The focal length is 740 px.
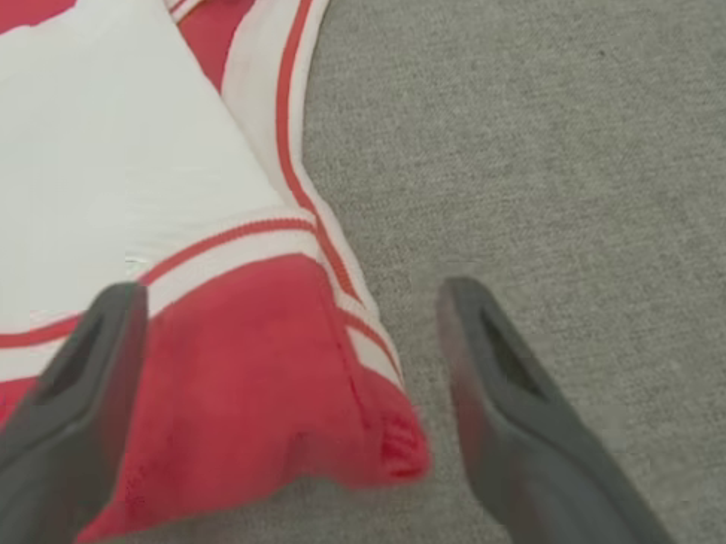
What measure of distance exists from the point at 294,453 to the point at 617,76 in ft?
0.42

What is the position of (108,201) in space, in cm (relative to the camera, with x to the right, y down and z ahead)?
(-5.7, -1.6, 16.0)

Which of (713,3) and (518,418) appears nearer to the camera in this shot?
(518,418)

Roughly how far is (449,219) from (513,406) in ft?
0.27

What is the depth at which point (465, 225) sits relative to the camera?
0.541 feet

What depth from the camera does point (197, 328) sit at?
0.13m

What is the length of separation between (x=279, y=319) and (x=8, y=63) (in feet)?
0.41

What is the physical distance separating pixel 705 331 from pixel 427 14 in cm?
11.4

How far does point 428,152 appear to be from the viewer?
0.581 ft

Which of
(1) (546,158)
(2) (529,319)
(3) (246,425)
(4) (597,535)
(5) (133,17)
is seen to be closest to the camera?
(4) (597,535)

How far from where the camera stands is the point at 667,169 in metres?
0.17

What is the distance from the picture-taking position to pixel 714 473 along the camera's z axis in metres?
0.13

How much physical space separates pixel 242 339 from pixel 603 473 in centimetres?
6.9

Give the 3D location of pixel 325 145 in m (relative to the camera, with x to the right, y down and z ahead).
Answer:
(-0.009, -0.031, 0.180)

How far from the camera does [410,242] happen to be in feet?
0.53

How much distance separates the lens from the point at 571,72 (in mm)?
190

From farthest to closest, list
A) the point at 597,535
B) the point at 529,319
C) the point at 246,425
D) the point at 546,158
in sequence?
the point at 546,158
the point at 529,319
the point at 246,425
the point at 597,535

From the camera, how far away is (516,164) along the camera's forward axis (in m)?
0.17

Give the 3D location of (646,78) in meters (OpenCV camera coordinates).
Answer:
(0.070, -0.049, 0.187)

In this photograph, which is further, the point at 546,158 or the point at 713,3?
the point at 713,3

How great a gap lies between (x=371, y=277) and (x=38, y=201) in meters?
0.08

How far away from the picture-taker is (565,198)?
0.550ft
